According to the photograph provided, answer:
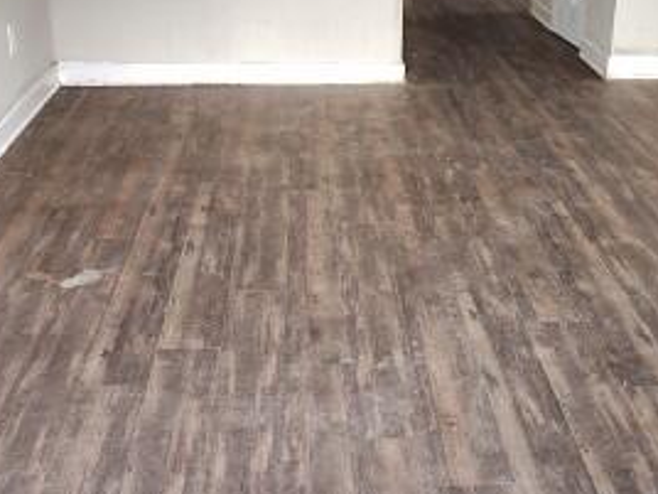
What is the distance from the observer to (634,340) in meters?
2.80

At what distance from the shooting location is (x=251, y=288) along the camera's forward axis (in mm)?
3089

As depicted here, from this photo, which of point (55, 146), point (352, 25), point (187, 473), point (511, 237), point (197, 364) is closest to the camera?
point (187, 473)

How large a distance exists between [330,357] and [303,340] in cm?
12

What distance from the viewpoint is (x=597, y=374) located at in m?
2.64

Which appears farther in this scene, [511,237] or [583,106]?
[583,106]

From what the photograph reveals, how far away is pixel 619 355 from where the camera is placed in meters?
2.73

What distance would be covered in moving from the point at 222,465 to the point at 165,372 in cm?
44

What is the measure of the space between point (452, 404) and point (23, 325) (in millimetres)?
1222

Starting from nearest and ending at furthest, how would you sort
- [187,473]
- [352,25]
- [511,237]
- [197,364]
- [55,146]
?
[187,473]
[197,364]
[511,237]
[55,146]
[352,25]

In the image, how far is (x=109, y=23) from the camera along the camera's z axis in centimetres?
517

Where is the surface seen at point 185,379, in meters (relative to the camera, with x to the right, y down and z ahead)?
(-0.36, 0.33, 2.63)

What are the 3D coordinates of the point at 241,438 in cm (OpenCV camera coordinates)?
(-20, 43, 239)

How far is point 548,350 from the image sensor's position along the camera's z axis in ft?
9.02

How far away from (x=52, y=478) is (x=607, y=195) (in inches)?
92.6

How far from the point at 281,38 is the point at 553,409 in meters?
3.21

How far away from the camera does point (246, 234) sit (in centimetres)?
346

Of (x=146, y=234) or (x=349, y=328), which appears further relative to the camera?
(x=146, y=234)

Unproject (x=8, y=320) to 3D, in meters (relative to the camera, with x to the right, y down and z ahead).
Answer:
(-0.90, 0.20, 2.92)

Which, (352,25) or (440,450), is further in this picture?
(352,25)

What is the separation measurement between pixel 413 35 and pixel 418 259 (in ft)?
10.7

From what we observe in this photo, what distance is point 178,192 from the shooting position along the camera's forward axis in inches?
151

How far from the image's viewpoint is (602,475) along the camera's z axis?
2257mm
